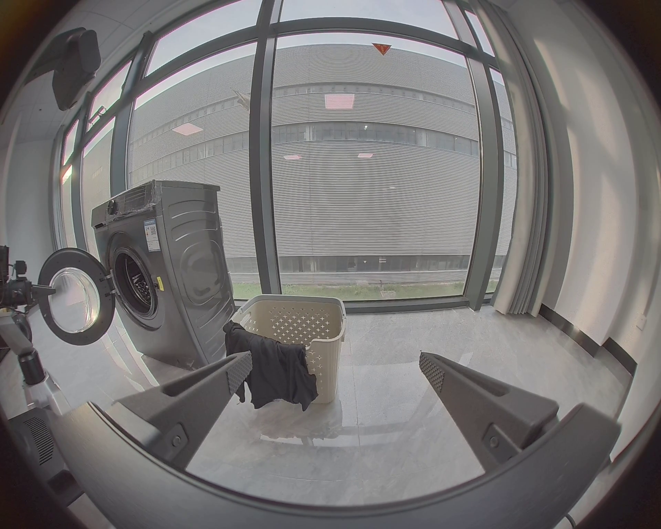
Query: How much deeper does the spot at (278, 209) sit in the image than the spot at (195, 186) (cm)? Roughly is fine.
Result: 44
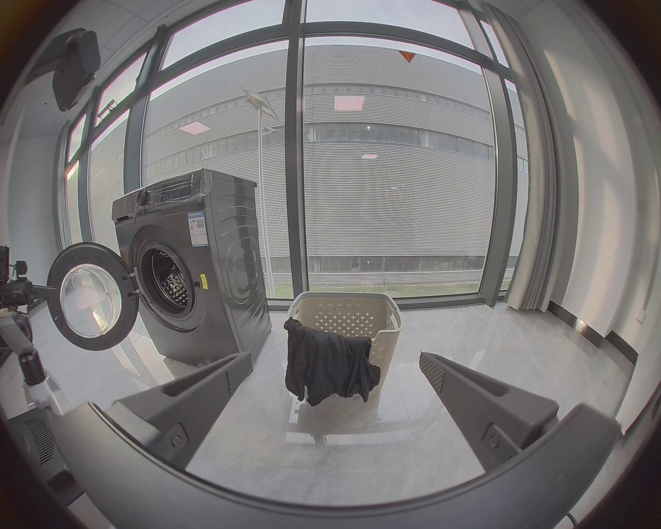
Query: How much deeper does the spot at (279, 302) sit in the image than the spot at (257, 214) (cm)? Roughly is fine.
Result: 18
